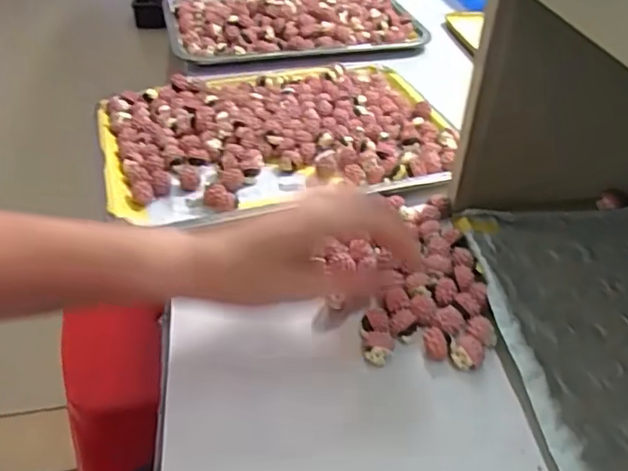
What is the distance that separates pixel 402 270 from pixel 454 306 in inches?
1.91

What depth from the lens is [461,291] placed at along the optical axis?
419 millimetres

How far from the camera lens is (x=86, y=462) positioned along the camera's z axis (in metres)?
0.789

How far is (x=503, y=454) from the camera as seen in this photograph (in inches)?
13.48

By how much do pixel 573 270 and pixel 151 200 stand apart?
0.369 metres

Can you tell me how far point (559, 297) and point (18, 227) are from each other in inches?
14.59

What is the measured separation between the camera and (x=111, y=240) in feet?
1.168

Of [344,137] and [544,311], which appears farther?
[344,137]

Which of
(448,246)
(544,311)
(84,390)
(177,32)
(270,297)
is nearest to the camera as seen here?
(270,297)

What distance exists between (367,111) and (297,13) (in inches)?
11.42

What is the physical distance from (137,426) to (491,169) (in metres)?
0.545

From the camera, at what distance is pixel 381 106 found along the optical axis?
64.1cm

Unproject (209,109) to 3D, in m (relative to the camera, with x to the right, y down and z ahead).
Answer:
(-0.117, -0.141, 0.641)

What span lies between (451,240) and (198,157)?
26.0 cm

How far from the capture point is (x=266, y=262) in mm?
341

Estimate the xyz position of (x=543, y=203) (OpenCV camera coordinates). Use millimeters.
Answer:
(213, -30, 524)

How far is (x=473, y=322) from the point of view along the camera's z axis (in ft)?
1.318

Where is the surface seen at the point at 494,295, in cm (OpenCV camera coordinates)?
(13.2, 4.4, 41.8)

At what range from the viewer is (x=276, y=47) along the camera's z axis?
31.42 inches

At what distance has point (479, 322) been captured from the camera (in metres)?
0.401

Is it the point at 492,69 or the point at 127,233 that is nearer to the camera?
the point at 127,233

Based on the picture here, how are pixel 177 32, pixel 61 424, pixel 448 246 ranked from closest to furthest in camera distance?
pixel 448 246 → pixel 177 32 → pixel 61 424

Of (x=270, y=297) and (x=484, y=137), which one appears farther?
(x=484, y=137)
